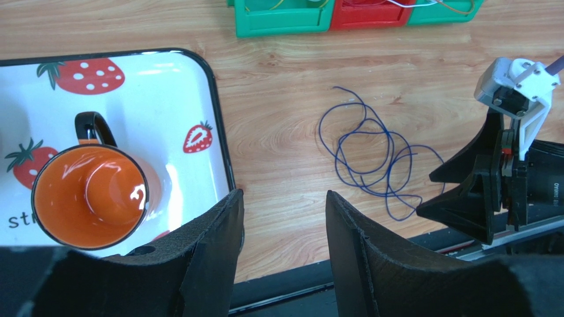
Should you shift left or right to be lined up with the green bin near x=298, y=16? My answer: right.
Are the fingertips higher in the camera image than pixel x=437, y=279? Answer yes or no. Yes.
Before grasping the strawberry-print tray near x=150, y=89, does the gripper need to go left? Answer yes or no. Yes.
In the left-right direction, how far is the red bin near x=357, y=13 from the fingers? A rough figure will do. Just about 90mm to the right.
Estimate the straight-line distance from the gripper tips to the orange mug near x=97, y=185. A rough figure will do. My estimate: 257mm.
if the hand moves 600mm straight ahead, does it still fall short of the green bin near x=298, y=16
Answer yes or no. No.
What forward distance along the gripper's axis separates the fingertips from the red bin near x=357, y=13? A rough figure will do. Around 298mm to go.
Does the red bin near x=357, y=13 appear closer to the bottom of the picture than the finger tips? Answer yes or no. No.
